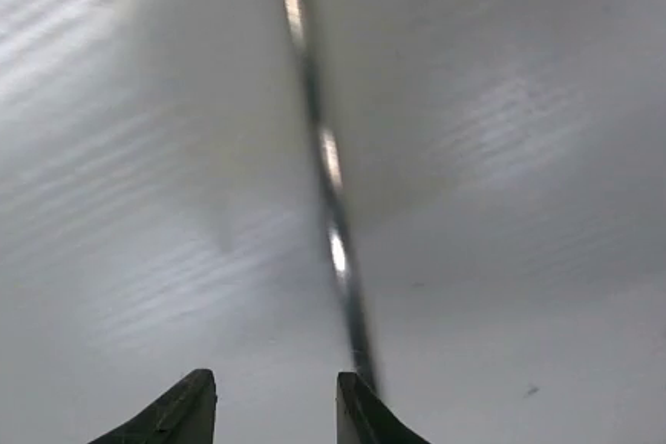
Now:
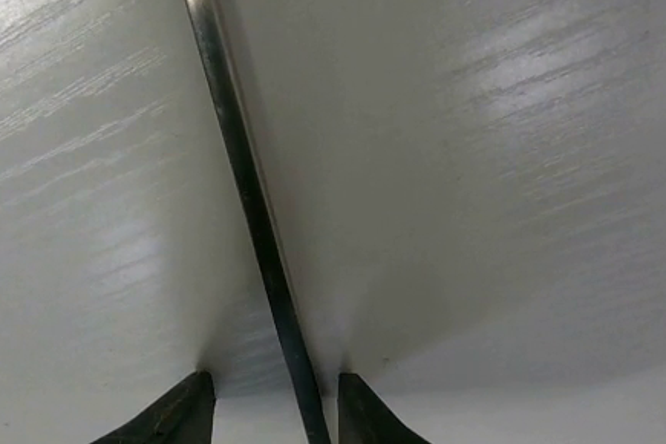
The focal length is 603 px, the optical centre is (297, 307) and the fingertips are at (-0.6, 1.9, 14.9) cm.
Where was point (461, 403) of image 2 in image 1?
[475, 325]
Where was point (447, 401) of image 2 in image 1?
[460, 323]
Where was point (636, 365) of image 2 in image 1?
[617, 286]
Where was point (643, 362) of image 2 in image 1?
[623, 283]
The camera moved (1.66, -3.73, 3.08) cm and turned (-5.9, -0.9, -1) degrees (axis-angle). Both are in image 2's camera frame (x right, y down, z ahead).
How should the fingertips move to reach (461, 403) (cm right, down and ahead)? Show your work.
Match in image 1: (475, 325)
Lens distortion: small
Corrected for the turn = (475, 325) rotated by (5.9, 0.9, 1) degrees = (486, 266)
Parallax in y = 266 - 403 = -137 px
Pixels from centre = 266 - 307 = -41 px
Depth = (focal length * move down - pixels from centre * move ahead) / parallax = (603 * (-3.73) - (-41) * 3.08) / (-137) = (-2249.19 - (-126.28)) / (-137) = -2122.91 / (-137) = 15.5 cm
Right of the camera = (x - centre x) * depth / focal length = (461 - 297) * 15.5 / 603 = 4.2 cm
Down from the camera = (y - centre y) * depth / focal length = (403 - 307) * 15.5 / 603 = 2.5 cm
From the fingertips = (right, down, depth) - fingertips = (4.2, 2.5, 15.5) - (-0.6, 1.9, 14.9) = (4.8, 0.6, 0.6) cm
If I closed now, would that point be between the fingertips? maybe
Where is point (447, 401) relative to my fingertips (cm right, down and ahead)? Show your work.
Match in image 1: (460, 323)
Lens distortion: small
Corrected for the turn = (460, 323) rotated by (5.9, 0.9, 1) degrees = (471, 264)
Parallax in y = 264 - 401 = -137 px
Pixels from centre = 264 - 307 = -43 px
Depth = (focal length * move down - pixels from centre * move ahead) / parallax = (603 * (-3.73) - (-43) * 3.08) / (-137) = (-2249.19 - (-132.44)) / (-137) = -2116.75 / (-137) = 15.5 cm
Right of the camera = (x - centre x) * depth / focal length = (447 - 297) * 15.5 / 603 = 3.9 cm
Down from the camera = (y - centre y) * depth / focal length = (401 - 307) * 15.5 / 603 = 2.4 cm
From the fingertips = (right, down, depth) - fingertips = (3.9, 2.4, 15.5) - (-0.6, 1.9, 14.9) = (4.5, 0.5, 0.6) cm
If I closed now, would that point be between the fingertips? maybe
